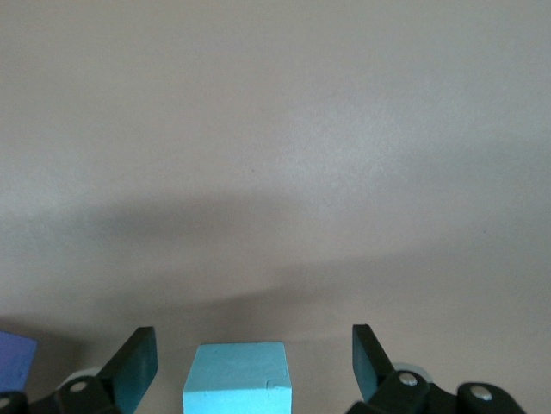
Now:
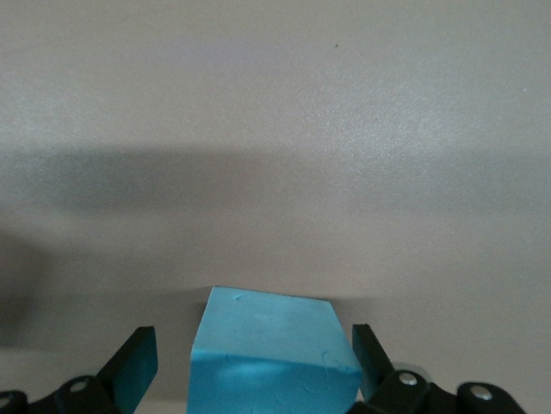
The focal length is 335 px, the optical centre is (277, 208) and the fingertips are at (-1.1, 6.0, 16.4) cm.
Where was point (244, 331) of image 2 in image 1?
[217, 374]
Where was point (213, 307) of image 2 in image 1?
[197, 361]
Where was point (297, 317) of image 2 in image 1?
[255, 358]
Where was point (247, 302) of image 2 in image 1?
[222, 353]
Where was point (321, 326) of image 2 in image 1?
[271, 361]
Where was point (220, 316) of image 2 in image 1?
[202, 366]
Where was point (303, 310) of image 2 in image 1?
[261, 352]
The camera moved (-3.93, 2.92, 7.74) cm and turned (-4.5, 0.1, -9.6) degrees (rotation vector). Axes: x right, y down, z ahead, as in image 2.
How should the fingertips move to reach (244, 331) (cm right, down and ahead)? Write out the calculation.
In image 1: (217, 374)
Lens distortion: small
With the camera's turn undone = (217, 374) rotated by (4.5, -0.1, 9.6) degrees = (195, 331)
Parallax in x = 195 - 244 = -49 px
Pixels from centre = 195 - 277 = -82 px
Depth = (focal length · move right - pixels from centre · move ahead) / parallax = (335 · (-3.93) - (-82) · 7.74) / (-49) = (-1316.55 - (-634.68)) / (-49) = -681.87 / (-49) = 13.9 cm
Right of the camera = (x - centre x) · depth / focal length = (244 - 277) · 13.9 / 335 = -1.4 cm
Down from the camera = (y - centre y) · depth / focal length = (331 - 208) · 13.9 / 335 = 5.1 cm
From the fingertips = (right, down, depth) - fingertips = (-1.4, 5.1, 13.9) - (-1.1, 6.0, 16.4) = (-0.3, -0.9, -2.5) cm
Between the fingers? maybe
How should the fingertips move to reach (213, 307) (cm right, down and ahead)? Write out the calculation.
In image 1: (197, 361)
Lens distortion: small
With the camera's turn undone = (197, 361) rotated by (4.5, -0.1, 9.6) degrees = (177, 316)
Parallax in x = 177 - 213 = -36 px
Pixels from centre = 177 - 277 = -100 px
Depth = (focal length · move right - pixels from centre · move ahead) / parallax = (335 · (-3.93) - (-100) · 7.74) / (-36) = (-1316.55 - (-774)) / (-36) = -542.55 / (-36) = 15.1 cm
Right of the camera = (x - centre x) · depth / focal length = (213 - 277) · 15.1 / 335 = -2.9 cm
Down from the camera = (y - centre y) · depth / focal length = (307 - 208) · 15.1 / 335 = 4.5 cm
From the fingertips = (right, down, depth) - fingertips = (-2.9, 4.5, 15.1) - (-1.1, 6.0, 16.4) = (-1.8, -1.5, -1.3) cm
Between the fingers? maybe
